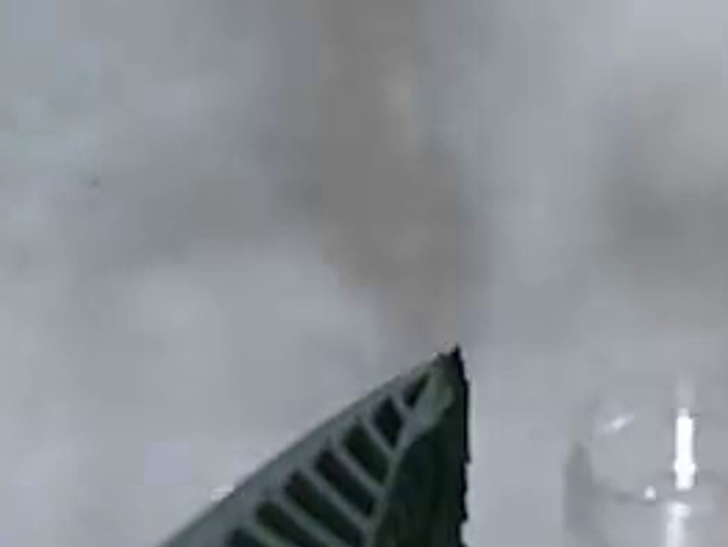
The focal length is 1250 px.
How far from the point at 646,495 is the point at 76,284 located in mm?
68

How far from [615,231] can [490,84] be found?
0.83 inches

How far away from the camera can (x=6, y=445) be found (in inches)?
6.19

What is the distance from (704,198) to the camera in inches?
4.86

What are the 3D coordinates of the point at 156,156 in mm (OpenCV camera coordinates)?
(-21, -12, 131)

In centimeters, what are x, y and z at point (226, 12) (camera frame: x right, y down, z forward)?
(-1.3, -2.5, 12.0)

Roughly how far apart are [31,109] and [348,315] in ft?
0.127

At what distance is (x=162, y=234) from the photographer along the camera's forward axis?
0.448ft

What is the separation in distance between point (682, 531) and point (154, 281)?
0.221 ft

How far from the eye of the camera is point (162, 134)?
129 millimetres

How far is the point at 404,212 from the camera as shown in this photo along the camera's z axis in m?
0.130

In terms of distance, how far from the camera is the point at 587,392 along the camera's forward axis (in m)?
0.140

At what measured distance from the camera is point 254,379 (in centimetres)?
14.6

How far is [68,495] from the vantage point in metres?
0.161

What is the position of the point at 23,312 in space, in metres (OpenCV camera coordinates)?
(-0.037, 0.004, 0.145)

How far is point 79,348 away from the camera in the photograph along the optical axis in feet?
0.482

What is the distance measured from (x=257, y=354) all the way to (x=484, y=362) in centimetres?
2.5

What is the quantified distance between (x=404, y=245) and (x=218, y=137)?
0.072 ft
